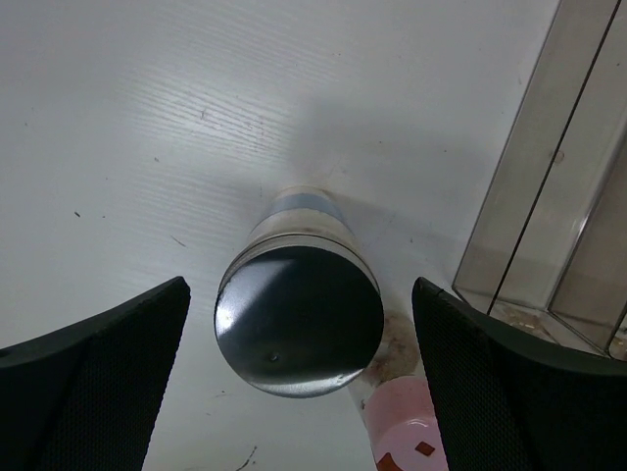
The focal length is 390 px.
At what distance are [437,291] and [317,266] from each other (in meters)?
0.039

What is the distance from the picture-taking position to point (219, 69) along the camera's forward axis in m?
0.246

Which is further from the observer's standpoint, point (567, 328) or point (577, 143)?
point (567, 328)

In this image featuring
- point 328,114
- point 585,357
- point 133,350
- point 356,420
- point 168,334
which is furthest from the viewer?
point 356,420

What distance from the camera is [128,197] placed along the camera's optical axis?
26.4 centimetres

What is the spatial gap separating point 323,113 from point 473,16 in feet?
0.368

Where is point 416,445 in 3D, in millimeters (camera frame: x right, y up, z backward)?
(52, -104, -192)

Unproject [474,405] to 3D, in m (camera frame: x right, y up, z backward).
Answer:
(0.037, -0.038, -0.088)

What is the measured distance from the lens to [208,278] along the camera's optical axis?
280mm

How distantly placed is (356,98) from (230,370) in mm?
220

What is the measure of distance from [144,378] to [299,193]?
14.4 centimetres

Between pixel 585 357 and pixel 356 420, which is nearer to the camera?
pixel 585 357

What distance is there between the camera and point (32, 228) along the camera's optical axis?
26.7cm

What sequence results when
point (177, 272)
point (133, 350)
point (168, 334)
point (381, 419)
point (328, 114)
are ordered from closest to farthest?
point (133, 350) < point (168, 334) < point (381, 419) < point (328, 114) < point (177, 272)

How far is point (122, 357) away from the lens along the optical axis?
9.9 centimetres

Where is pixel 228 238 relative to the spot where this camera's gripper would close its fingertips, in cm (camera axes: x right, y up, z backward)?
(-5.4, 1.7, -12.3)

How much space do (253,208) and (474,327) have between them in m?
0.198

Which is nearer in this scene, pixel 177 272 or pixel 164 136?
pixel 164 136

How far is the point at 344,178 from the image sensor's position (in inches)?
10.43

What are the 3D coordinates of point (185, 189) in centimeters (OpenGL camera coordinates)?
(-8.8, 3.4, -26.4)

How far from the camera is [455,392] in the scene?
10.1 cm

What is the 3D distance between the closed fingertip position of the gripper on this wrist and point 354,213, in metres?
0.131

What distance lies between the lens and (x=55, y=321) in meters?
0.284

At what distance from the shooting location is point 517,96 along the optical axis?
0.255 meters

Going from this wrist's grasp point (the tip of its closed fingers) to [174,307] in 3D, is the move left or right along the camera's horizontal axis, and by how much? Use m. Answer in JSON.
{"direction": "left", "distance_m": 0.043}

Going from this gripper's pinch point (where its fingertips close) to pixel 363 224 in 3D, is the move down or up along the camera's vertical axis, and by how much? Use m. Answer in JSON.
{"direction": "up", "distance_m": 0.027}

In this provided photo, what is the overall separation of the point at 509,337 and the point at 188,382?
0.890ft
